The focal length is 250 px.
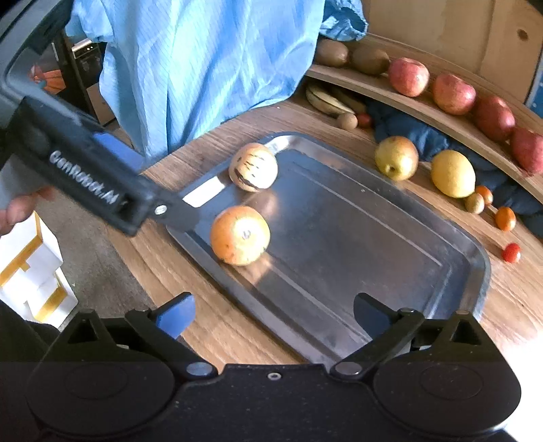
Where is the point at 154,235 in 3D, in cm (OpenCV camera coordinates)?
(-12.3, 0.0, 23.9)

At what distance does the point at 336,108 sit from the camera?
0.349 metres

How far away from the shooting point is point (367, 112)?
34.9 cm

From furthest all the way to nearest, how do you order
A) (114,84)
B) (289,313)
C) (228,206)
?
(114,84) → (228,206) → (289,313)

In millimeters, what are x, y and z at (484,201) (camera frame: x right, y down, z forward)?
(270, -43, 243)

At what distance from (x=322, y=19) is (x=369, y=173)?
270 mm

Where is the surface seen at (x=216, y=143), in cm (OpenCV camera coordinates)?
(-8.1, -12.6, 32.7)

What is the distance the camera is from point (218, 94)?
309mm

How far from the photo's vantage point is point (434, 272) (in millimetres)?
210

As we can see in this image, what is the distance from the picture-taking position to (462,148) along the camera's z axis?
257mm

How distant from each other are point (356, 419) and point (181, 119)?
1.299ft

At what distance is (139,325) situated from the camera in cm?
7.4

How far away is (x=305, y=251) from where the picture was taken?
22.9 cm

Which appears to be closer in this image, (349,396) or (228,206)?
(349,396)

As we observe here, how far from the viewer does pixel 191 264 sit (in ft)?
0.725

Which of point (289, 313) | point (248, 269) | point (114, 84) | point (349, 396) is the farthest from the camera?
point (114, 84)

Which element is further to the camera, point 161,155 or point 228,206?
point 161,155

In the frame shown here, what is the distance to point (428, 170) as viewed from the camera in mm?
298

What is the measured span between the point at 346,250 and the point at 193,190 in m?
0.165

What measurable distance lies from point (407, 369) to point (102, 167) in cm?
12.2

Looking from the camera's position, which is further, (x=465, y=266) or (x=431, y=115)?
(x=431, y=115)

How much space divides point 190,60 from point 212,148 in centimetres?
13.7
